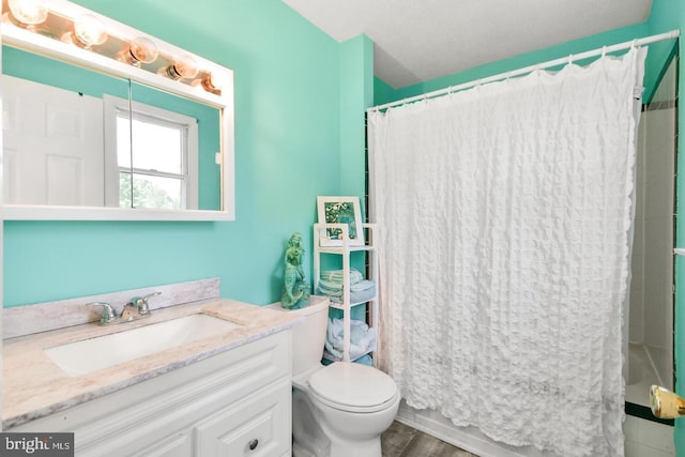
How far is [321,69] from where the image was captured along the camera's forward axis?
229cm

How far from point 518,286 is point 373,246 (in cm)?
89

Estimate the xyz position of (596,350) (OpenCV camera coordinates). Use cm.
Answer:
(117, 56, 158)

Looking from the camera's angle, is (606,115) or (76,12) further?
(606,115)

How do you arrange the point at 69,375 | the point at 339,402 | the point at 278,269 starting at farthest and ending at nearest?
the point at 278,269
the point at 339,402
the point at 69,375

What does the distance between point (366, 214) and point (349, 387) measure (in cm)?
116

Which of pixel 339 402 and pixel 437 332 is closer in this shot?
pixel 339 402

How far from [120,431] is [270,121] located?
1.54 m

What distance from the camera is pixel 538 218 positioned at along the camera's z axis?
1.70m

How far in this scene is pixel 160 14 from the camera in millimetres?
1458

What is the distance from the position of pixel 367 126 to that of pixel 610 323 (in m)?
1.74

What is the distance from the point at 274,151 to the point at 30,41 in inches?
41.6

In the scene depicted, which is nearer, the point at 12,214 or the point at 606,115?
the point at 12,214

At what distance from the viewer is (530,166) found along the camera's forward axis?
5.66 feet

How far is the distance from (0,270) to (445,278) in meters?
1.88

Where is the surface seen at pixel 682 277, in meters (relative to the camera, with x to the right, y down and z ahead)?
(1.43, 0.21, 1.44)

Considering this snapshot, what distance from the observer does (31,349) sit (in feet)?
3.36

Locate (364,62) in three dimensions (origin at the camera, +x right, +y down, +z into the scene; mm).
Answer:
(150, -1136, 2338)

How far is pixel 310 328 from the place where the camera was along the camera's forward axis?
1837 mm

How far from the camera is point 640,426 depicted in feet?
5.67

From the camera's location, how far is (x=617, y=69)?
5.04 feet

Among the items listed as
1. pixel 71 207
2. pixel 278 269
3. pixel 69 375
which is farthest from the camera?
pixel 278 269

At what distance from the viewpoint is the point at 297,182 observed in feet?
6.87
